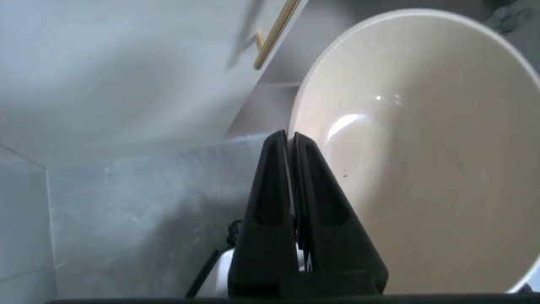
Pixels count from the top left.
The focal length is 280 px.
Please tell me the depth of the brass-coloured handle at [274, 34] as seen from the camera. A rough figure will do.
approx. 29 centimeters
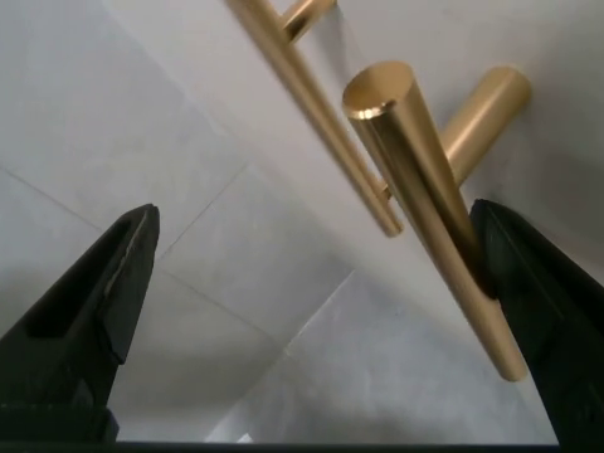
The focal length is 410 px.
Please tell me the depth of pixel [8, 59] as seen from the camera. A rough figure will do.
approx. 41 centimeters
